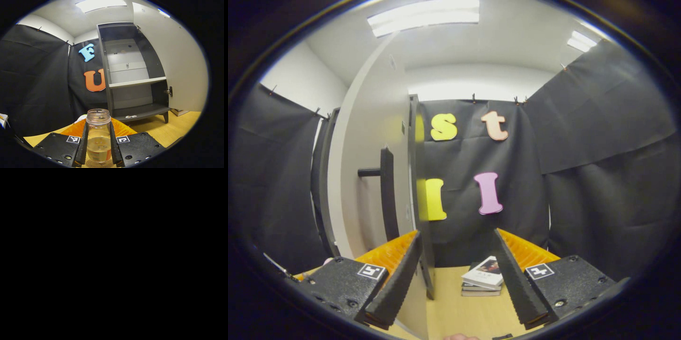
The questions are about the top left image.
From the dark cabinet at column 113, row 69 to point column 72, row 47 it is 0.885m.
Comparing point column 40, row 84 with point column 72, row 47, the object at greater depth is point column 72, row 47.
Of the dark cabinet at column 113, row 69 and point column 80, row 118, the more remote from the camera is the dark cabinet at column 113, row 69.
